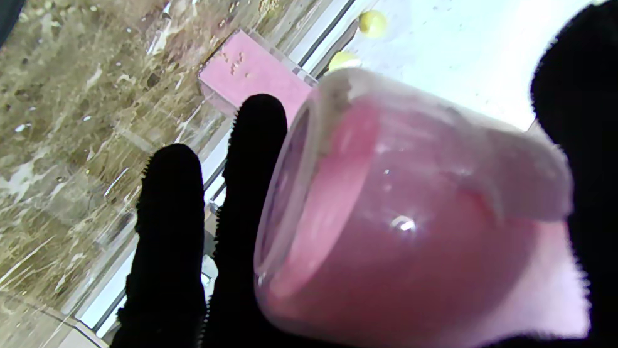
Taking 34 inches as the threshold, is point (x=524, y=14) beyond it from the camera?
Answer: no
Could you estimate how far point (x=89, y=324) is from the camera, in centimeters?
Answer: 48.7 centimeters
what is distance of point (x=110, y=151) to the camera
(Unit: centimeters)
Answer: 21.9 centimeters
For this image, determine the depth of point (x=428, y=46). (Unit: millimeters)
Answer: 494 millimeters
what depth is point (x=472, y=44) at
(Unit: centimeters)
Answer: 48.9 centimeters
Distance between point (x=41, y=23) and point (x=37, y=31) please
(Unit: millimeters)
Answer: 3 millimeters
